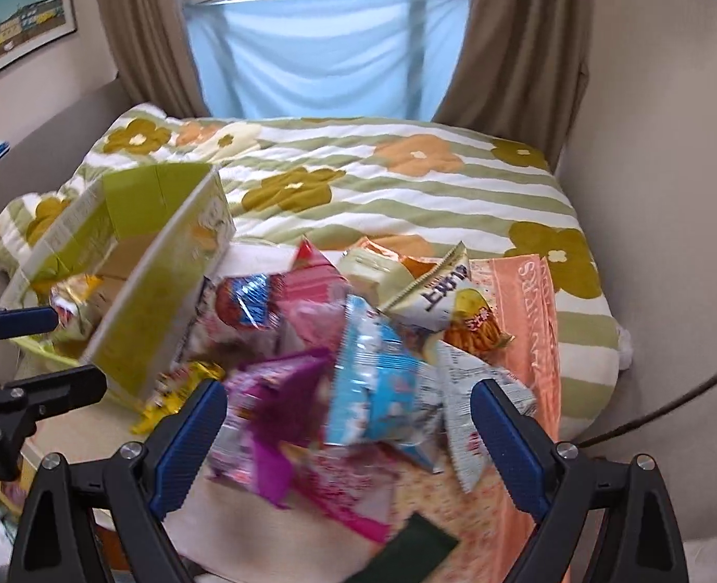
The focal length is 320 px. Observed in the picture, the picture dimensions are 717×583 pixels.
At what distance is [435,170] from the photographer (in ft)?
2.842

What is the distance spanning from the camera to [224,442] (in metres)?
0.186

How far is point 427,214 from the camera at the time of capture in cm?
73.3

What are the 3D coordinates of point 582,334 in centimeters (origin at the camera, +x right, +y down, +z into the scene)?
(42.5, 8.1, 49.3)

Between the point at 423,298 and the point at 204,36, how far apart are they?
1.646 meters

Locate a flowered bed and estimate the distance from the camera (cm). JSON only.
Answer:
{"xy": [398, 180], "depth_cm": 83.0}

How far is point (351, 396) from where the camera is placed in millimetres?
204

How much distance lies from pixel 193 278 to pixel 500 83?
1.312 m

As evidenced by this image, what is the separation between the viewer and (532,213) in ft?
2.407

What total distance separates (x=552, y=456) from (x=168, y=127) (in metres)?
1.511

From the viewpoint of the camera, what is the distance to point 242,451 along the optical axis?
183mm

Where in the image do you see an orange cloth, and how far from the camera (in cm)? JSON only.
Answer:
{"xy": [528, 315], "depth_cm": 32.9}

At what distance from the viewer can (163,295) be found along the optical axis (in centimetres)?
26.7

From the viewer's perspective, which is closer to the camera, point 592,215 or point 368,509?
point 368,509

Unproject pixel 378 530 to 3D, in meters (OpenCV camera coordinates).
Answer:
(0.018, 0.189, 0.202)

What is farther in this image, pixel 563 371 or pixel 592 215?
pixel 592 215

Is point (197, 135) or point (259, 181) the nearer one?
point (259, 181)

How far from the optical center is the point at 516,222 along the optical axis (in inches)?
28.07

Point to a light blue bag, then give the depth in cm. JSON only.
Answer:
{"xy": [377, 388], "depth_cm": 20.8}

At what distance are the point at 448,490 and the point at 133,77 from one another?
6.110 ft
